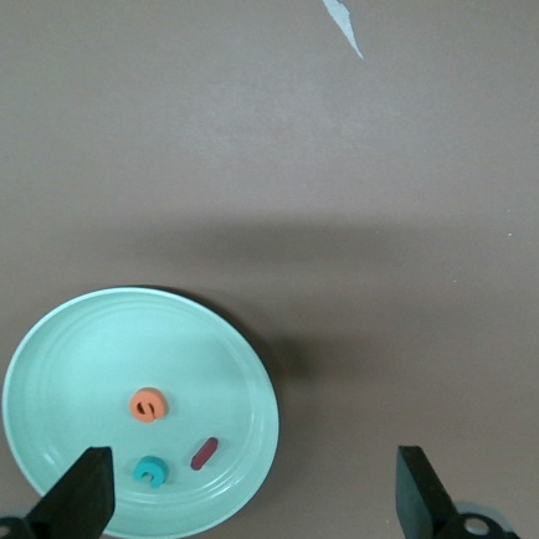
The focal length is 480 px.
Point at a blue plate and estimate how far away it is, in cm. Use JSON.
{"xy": [113, 343], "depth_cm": 35.1}
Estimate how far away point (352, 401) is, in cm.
36.3
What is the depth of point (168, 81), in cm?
31.7
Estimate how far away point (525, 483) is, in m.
0.38
